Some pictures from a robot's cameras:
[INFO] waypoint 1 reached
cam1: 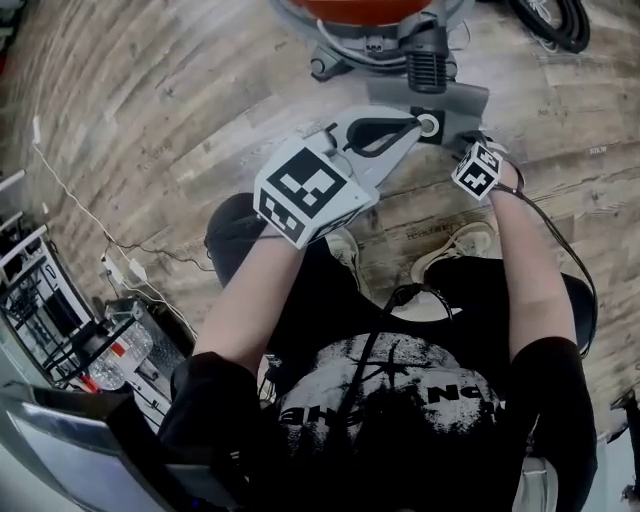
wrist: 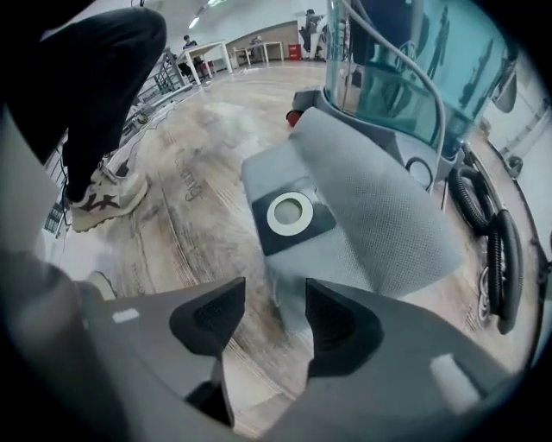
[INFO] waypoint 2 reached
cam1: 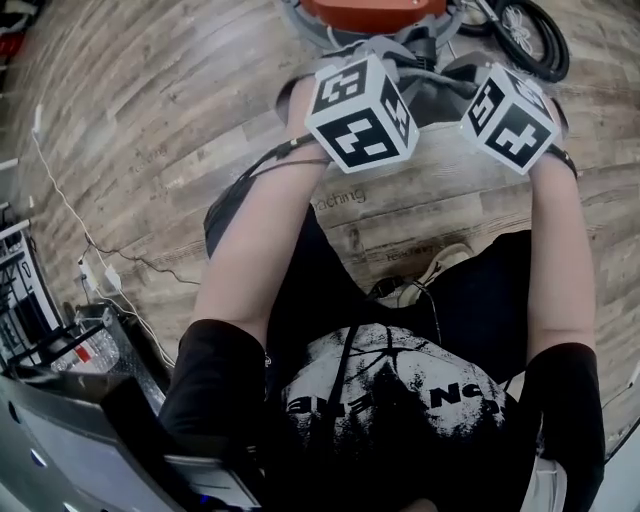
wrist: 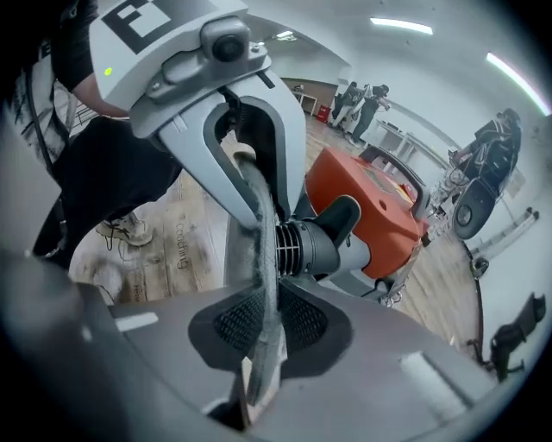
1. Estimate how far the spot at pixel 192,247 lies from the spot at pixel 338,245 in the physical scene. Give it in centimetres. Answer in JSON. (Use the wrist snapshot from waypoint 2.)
{"estimate_cm": 51.2}
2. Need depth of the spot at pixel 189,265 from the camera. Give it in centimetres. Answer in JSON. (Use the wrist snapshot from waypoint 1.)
{"estimate_cm": 17.8}
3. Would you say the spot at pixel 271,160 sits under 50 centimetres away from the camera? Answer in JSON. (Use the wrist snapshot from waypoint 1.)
{"estimate": true}
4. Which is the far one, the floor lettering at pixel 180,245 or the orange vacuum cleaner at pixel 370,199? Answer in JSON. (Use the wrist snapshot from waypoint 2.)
{"estimate": "floor lettering"}
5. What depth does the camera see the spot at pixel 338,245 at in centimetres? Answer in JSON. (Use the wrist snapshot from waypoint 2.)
{"estimate_cm": 13.1}
